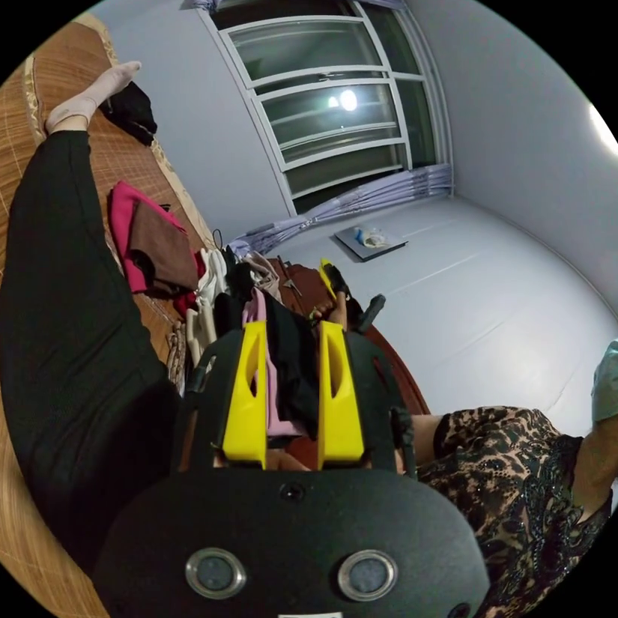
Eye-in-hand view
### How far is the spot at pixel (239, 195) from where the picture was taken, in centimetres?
It's 180.9 centimetres away.

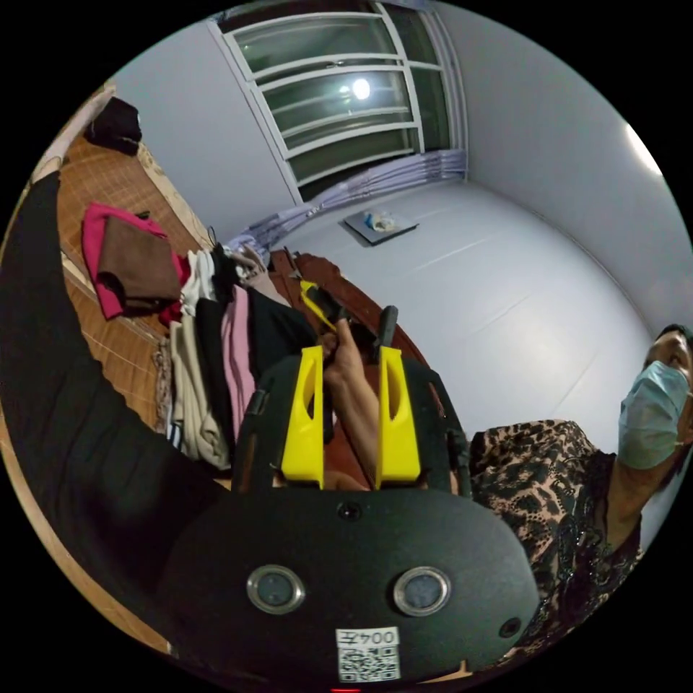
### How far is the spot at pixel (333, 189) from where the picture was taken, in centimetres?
It's 163.3 centimetres away.

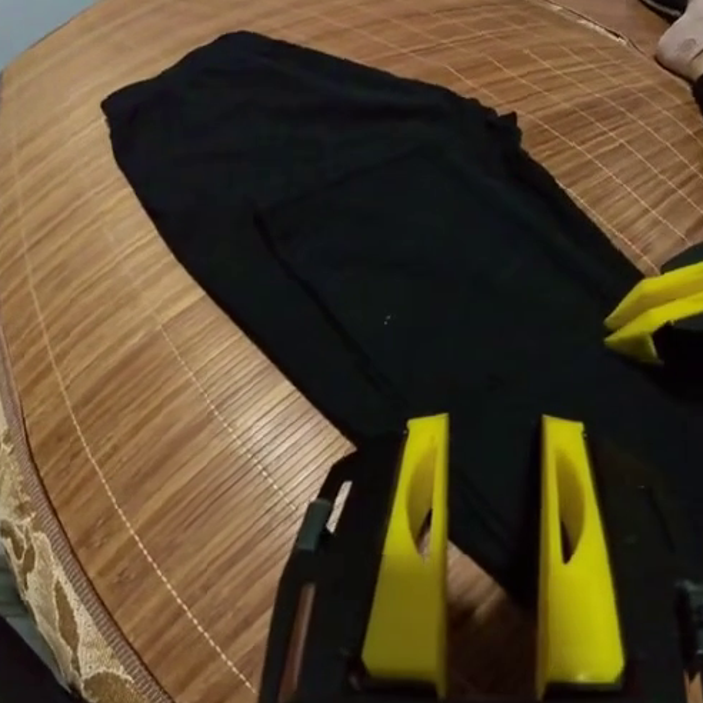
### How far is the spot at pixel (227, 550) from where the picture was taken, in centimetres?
It's 18.4 centimetres away.

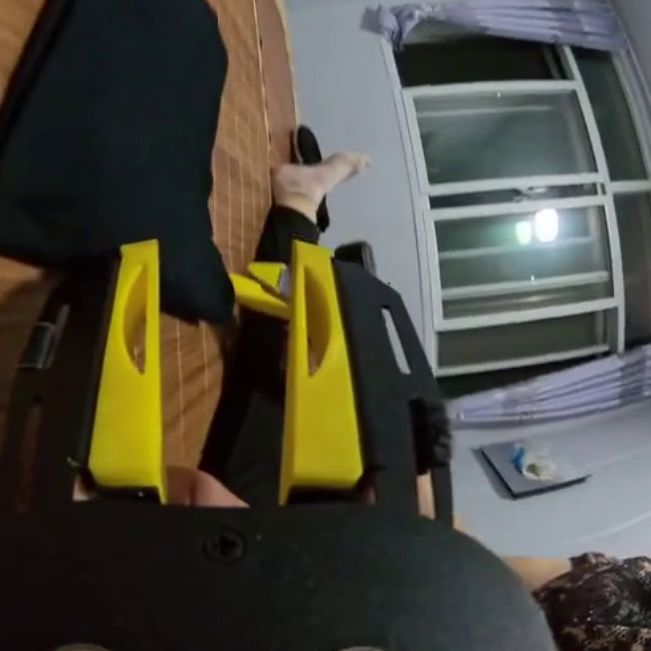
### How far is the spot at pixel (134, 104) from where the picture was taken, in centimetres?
It's 19.2 centimetres away.

